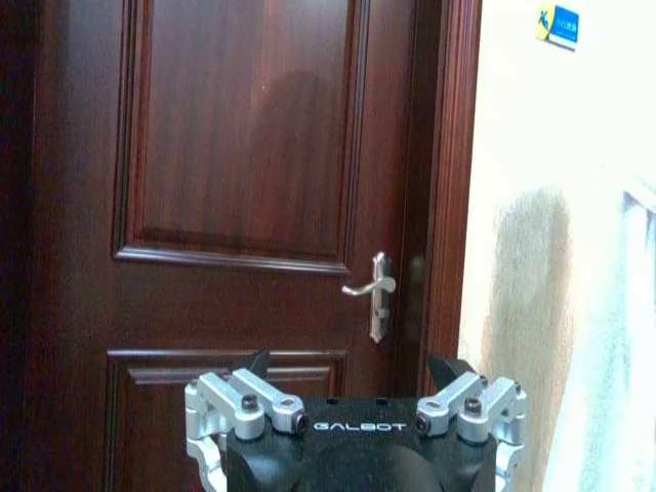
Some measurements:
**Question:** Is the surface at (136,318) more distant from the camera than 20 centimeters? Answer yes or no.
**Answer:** yes

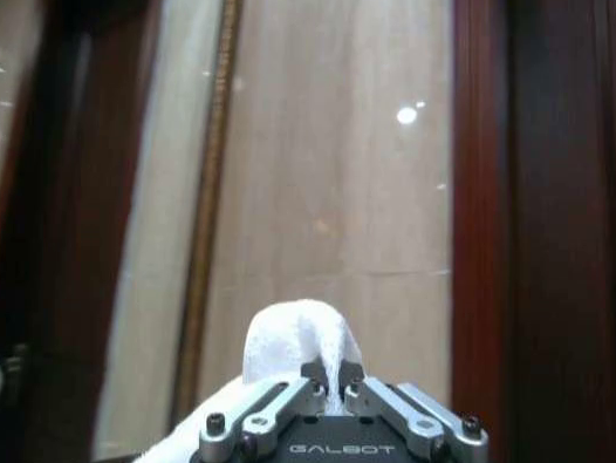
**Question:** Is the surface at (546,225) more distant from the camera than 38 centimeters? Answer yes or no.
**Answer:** yes

